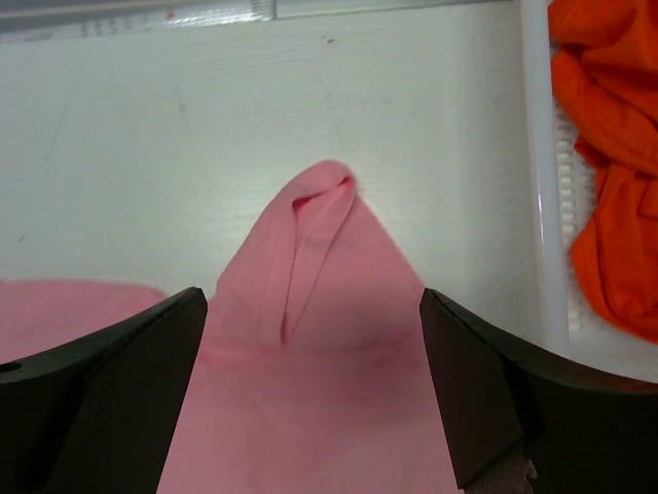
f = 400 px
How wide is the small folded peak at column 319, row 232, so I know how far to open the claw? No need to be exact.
About 6 centimeters.
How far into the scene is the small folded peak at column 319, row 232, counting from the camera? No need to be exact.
Roughly 32 centimeters.
